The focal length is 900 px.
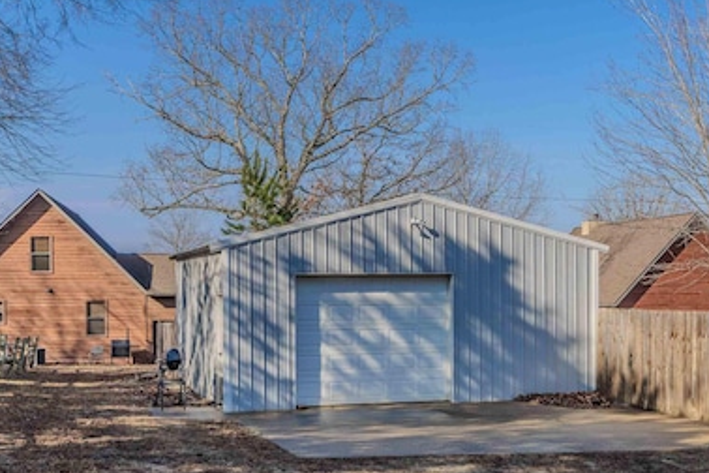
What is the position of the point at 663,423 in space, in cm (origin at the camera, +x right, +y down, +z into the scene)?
(434, 263, 1227)

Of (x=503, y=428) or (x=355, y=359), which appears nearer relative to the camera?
(x=503, y=428)

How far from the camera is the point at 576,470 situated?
869 cm

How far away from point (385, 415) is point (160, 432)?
3341mm

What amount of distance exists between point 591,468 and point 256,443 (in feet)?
13.4

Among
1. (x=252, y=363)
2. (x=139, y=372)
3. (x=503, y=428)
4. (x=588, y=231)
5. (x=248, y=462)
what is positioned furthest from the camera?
(x=588, y=231)

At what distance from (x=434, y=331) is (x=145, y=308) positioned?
2108cm

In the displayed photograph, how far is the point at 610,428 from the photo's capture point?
38.3 feet

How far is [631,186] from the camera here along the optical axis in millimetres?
18910

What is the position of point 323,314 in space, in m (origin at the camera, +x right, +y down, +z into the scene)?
(-0.49, 1.25, 14.54)

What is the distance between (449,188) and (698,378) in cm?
2307

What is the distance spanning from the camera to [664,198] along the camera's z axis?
1697 centimetres

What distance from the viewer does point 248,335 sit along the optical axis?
14.0m

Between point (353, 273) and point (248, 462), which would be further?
point (353, 273)

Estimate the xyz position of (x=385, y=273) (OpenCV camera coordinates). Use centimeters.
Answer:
(51, 60, 1463)

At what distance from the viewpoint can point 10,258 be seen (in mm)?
33232

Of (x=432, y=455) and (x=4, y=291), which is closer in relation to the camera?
(x=432, y=455)

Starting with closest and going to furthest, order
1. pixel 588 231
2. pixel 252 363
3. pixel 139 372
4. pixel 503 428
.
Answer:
pixel 503 428 < pixel 252 363 < pixel 139 372 < pixel 588 231

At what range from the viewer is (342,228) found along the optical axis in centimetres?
1460

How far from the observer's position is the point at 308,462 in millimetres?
9348

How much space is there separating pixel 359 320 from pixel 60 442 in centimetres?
537

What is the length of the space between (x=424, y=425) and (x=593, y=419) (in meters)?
2.53

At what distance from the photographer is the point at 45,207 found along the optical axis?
1316 inches
